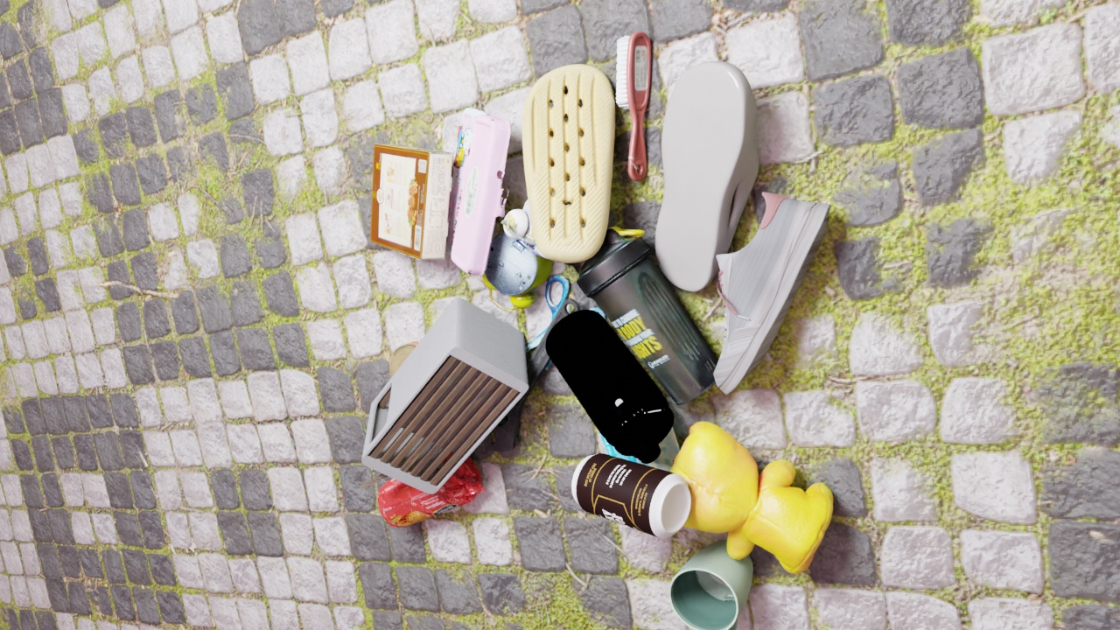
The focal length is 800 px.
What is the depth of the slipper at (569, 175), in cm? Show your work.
Edge pixels: (569, 64), (569, 263)
True size parallel to the image plane ≈ 23.9 cm
Apparent size = 263 − 64 = 199 px
Depth = focal length × true size ÷ apparent size = 800 × 23.9 ÷ 199 = 96.1 cm
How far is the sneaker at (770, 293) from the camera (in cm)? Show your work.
Edge pixels: (814, 201), (723, 393)
True size parallel to the image plane ≈ 23.7 cm
Apparent size = √((814 − 723)² + (393 − 201)²) = 212 px
Depth = focal length × true size ÷ apparent size = 800 × 23.7 ÷ 212 = 89.4 cm
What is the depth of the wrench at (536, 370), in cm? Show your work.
Edge pixels: (568, 298), (498, 453)
True size parallel to the image plane ≈ 23.2 cm
Apparent size = √((568 − 498)² + (453 − 298)²) = 170 px
Depth = focal length × true size ÷ apparent size = 800 × 23.2 ÷ 170 = 109.2 cm
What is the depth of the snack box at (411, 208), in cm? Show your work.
Edge pixels: (411, 149), (411, 257)
True size parallel to the image plane ≈ 15.0 cm
Apparent size = 257 − 149 = 108 px
Depth = focal length × true size ÷ apparent size = 800 × 15.0 ÷ 108 = 111.1 cm
